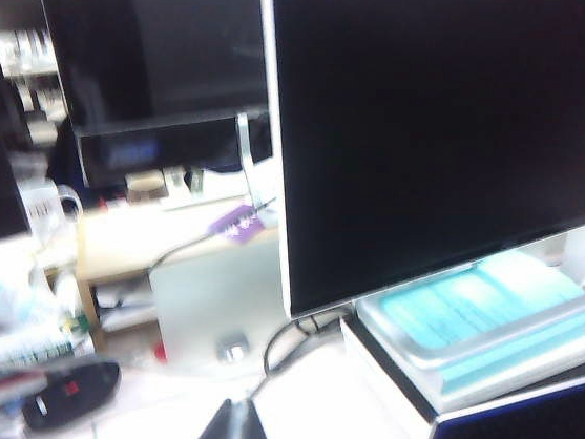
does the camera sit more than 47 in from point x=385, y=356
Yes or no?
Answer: no
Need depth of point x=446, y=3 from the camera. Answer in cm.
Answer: 38.9 cm
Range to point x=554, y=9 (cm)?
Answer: 43.4 cm
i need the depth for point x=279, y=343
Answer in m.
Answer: 0.663 m
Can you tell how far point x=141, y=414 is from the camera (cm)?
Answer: 56.7 cm
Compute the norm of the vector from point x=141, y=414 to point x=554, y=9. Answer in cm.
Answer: 60.5 cm
